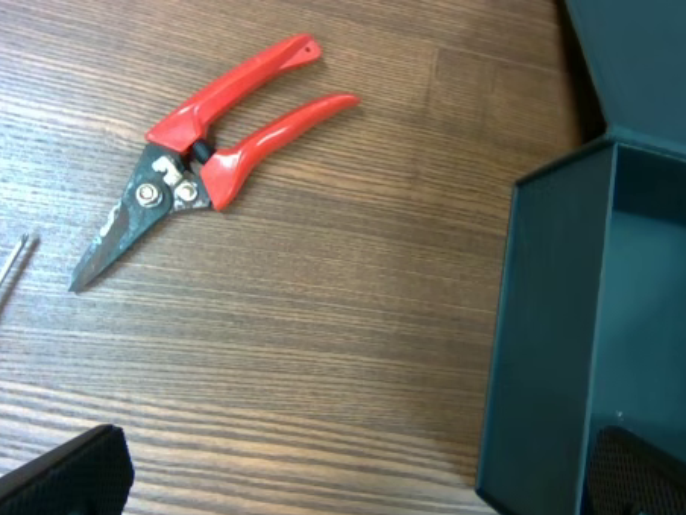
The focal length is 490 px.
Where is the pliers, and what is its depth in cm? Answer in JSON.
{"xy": [172, 189], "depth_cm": 24.0}
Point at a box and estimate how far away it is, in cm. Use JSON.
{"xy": [671, 336], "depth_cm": 30.6}
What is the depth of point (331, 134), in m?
0.27
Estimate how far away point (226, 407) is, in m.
0.25
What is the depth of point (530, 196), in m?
0.27
